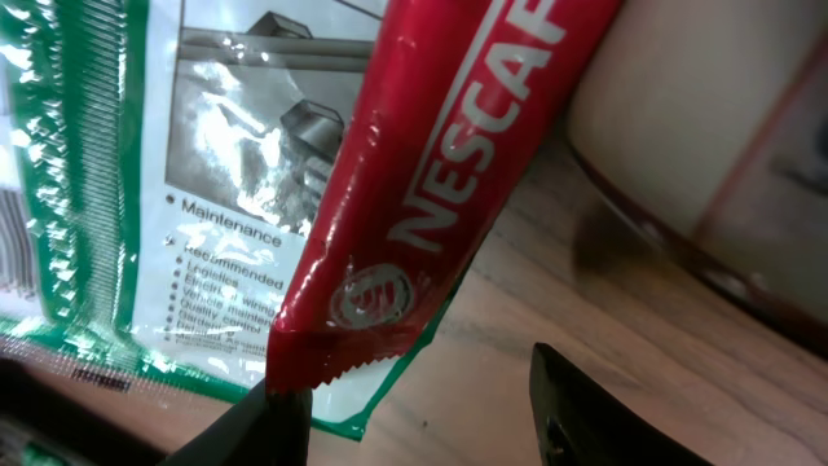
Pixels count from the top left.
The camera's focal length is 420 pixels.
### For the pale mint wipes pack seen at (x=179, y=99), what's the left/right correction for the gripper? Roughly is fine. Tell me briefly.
Roughly 37 mm left.

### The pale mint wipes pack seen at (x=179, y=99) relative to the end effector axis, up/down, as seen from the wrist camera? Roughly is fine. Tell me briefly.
Just 63 mm up.

